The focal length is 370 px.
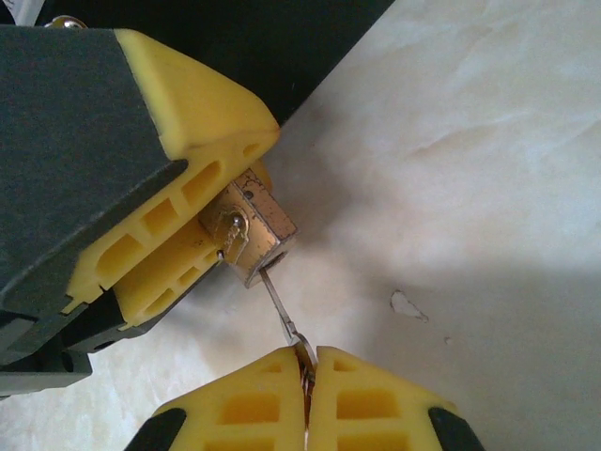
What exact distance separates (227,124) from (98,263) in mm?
40

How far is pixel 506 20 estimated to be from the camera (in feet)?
0.327

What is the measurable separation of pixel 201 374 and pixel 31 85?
122mm

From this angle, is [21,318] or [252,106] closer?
[21,318]

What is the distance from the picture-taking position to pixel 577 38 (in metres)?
0.087

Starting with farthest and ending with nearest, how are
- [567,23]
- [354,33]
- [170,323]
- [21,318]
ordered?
[170,323] > [354,33] > [567,23] > [21,318]

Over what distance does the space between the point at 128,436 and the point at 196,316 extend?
75 millimetres

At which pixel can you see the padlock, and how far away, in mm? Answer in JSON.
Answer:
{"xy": [261, 229], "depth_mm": 94}

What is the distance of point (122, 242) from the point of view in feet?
0.259

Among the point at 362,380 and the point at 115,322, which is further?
the point at 115,322

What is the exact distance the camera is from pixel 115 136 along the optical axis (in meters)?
0.067

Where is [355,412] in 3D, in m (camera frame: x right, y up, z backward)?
(0.011, -0.036, -0.073)

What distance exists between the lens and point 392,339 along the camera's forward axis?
0.329 feet

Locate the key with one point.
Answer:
[282, 310]

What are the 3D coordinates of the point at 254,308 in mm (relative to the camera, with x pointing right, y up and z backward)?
(-17, -30, -140)

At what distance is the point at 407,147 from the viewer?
0.366 feet

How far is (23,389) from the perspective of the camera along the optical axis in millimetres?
97

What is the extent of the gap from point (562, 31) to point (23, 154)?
4.72 inches

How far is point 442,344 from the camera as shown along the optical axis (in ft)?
0.299
